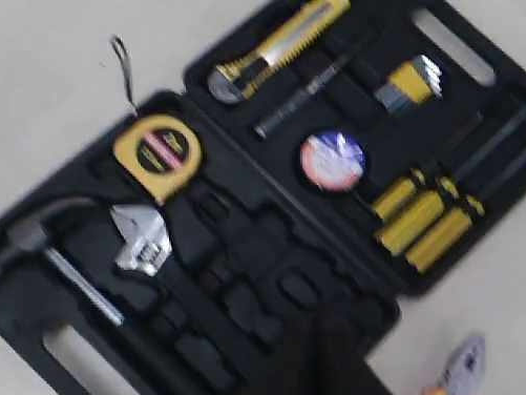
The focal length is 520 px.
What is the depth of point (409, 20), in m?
0.450
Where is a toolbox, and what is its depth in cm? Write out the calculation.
Pixel: (235, 207)
Edges: (55, 388), (486, 40)
Apparent size = √((486 - 55)² + (388 - 40)²) = 554 px
Real size ≈ 43.9 cm
Distance = focal length × real size / apparent size = 520 × 43.9 / 554 = 41.2 cm
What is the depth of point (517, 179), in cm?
43.1
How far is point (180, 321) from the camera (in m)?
0.397
